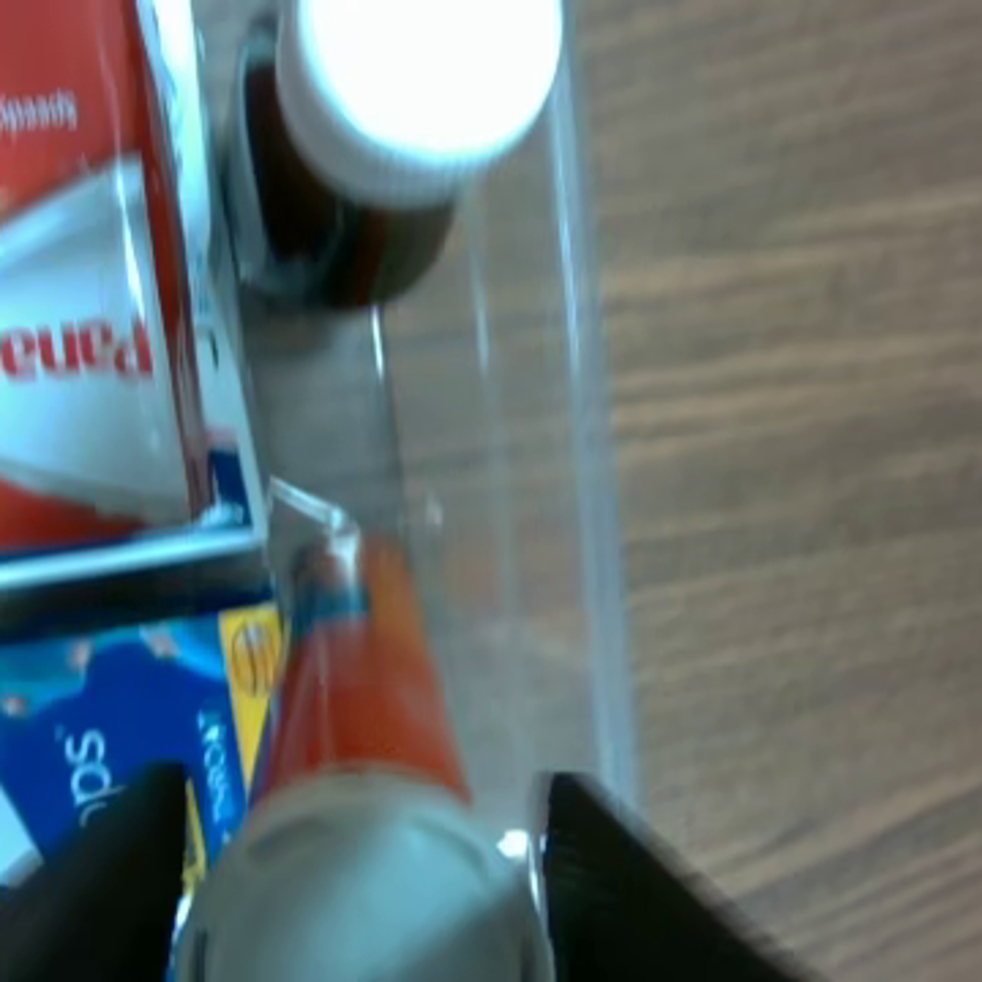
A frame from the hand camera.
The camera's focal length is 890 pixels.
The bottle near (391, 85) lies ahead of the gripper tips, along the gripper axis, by 3.5 cm.
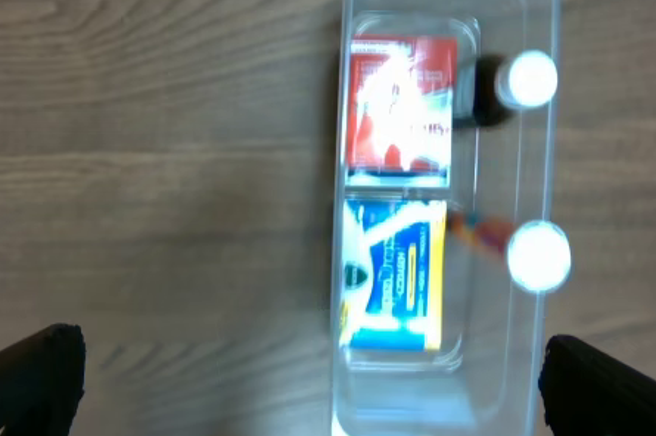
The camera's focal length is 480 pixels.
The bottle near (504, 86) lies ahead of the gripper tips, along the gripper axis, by 20.8 cm.
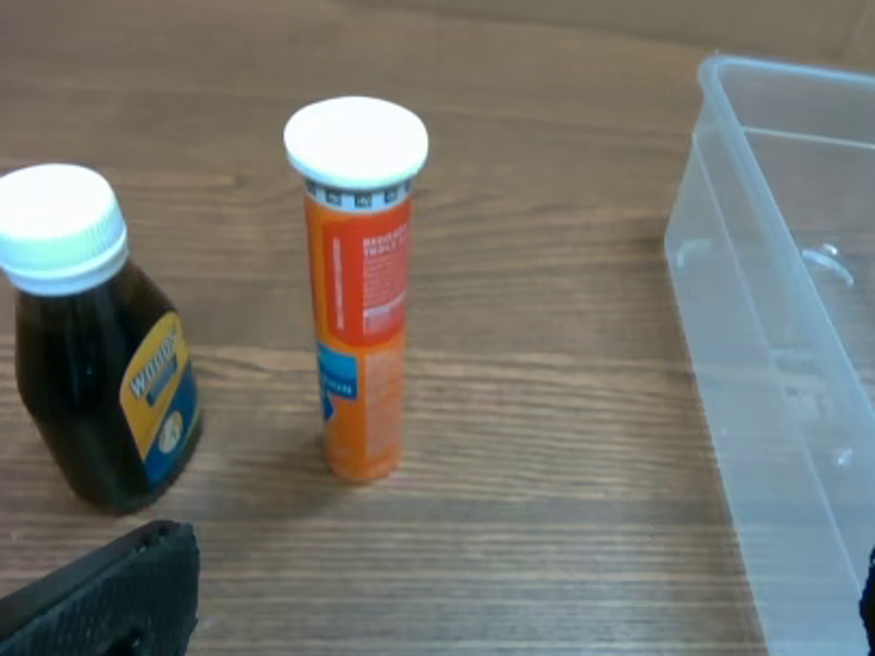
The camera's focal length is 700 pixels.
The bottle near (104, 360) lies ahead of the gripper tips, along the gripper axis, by 9.4 cm.
